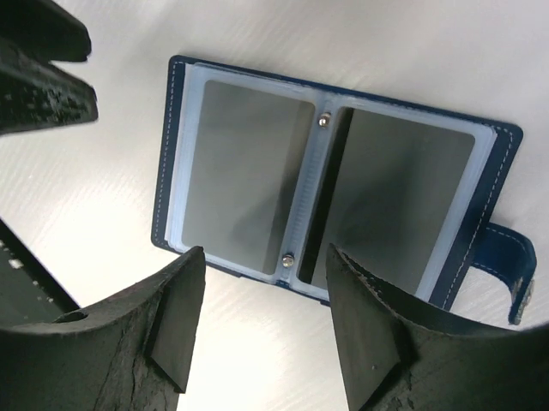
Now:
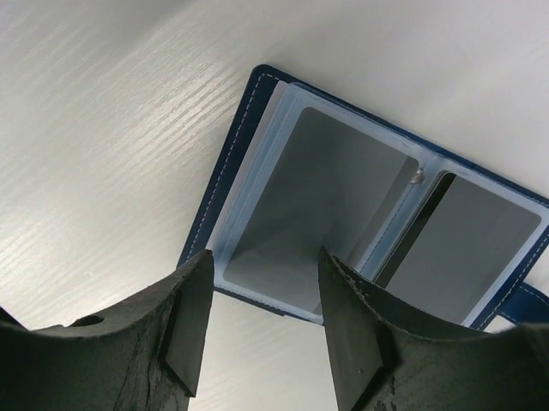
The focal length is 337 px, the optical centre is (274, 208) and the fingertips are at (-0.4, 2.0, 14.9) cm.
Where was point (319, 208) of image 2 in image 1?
[239, 166]
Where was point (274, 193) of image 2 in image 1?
[202, 160]
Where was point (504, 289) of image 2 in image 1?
[467, 232]
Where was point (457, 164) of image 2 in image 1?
[353, 98]
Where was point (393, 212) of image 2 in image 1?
[305, 159]
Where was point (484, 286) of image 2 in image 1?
[435, 227]
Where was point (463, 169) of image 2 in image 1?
[361, 101]
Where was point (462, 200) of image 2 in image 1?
[371, 133]
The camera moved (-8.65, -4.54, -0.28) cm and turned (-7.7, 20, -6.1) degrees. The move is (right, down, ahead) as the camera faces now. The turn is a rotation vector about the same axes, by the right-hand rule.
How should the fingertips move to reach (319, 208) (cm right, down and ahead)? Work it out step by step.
In image 1: (239, 166)
Lens distortion: small
With the camera's turn undone = (239, 166) rotated by (7.7, -20, 6.1) degrees = (115, 101)
Shift in x = 115 − 319 = -204 px
Pixels from centre = 115 − 274 = -159 px
Depth = (focal length × move right − pixels from centre × move ahead) ÷ shift = (337 × (-8.65) − (-159) × (-0.28)) ÷ (-204) = (-2915.05 − 44.52) ÷ (-204) = -2959.57 ÷ (-204) = 14.5 cm
Right of the camera = (x − centre x) × depth ÷ focal length = (319 − 274) × 14.5 ÷ 337 = 1.9 cm
Down from the camera = (y − centre y) × depth ÷ focal length = (208 − 208) × 14.5 ÷ 337 = 0.0 cm
Offset = (right, down, depth) − fingertips = (1.9, 0.0, 14.5) − (-0.4, 2.0, 14.9) = (2.3, -2.0, -0.4) cm
Between the fingers? maybe
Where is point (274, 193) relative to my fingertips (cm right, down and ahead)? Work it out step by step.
In image 1: (202, 160)
Lens distortion: small
With the camera's turn undone = (202, 160) rotated by (7.7, -20, 6.1) degrees = (68, 85)
Shift in x = 68 − 274 = -206 px
Pixels from centre = 68 − 274 = -206 px
Depth = (focal length × move right − pixels from centre × move ahead) ÷ shift = (337 × (-8.65) − (-206) × (-0.28)) ÷ (-206) = (-2915.05 − 57.68) ÷ (-206) = -2972.73 ÷ (-206) = 14.4 cm
Right of the camera = (x − centre x) × depth ÷ focal length = (274 − 274) × 14.4 ÷ 337 = 0.0 cm
Down from the camera = (y − centre y) × depth ÷ focal length = (193 − 208) × 14.4 ÷ 337 = -0.6 cm
Offset = (right, down, depth) − fingertips = (0.0, -0.6, 14.4) − (-0.4, 2.0, 14.9) = (0.4, -2.6, -0.5) cm
Between the fingers? no
